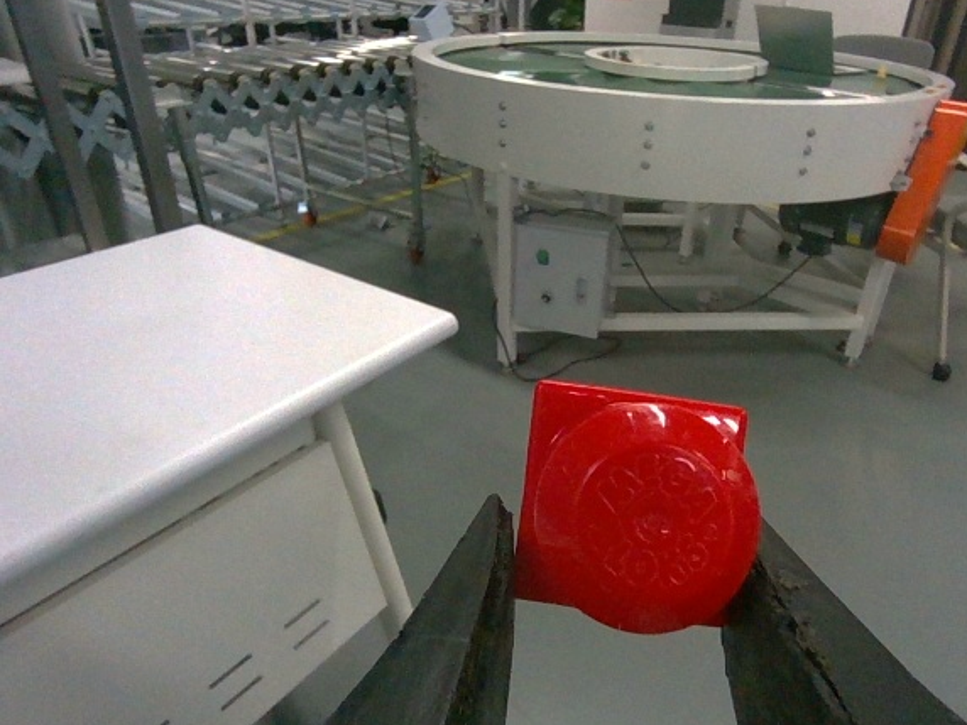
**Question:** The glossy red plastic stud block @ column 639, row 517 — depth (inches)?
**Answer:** Roughly 3.1 inches.

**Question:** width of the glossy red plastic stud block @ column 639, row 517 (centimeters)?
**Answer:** The glossy red plastic stud block @ column 639, row 517: about 2.9 centimeters.

